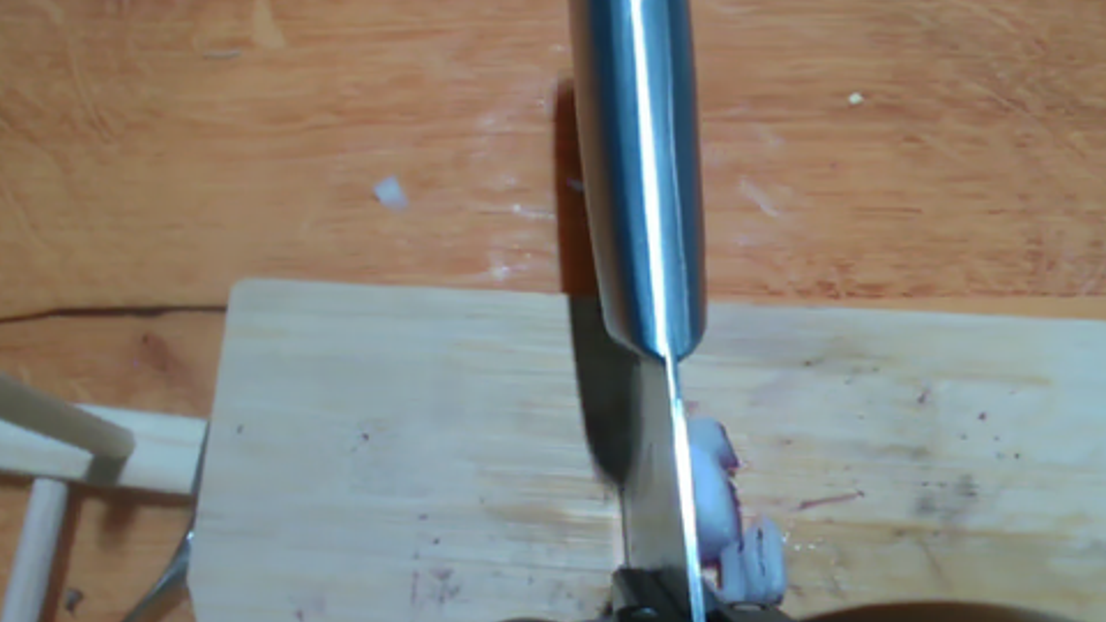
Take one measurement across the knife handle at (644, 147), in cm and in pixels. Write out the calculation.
Real size ≈ 2.0 cm
Edge pixels: (582, 152), (697, 144)
Size in pixels = √((697 - 582)² + (152 - 144)²) = 115 px
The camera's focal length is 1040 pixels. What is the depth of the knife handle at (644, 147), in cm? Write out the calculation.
Distance = focal length × real size / size in pixels = 1040 × 2.0 / 115 = 18.1 cm
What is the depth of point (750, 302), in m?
0.27
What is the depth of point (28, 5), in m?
0.32
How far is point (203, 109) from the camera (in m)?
0.31
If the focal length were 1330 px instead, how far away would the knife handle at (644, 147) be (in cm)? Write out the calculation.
Distance = focal length × real size / size in pixels = 1330 × 2.0 / 115 = 23.1 cm
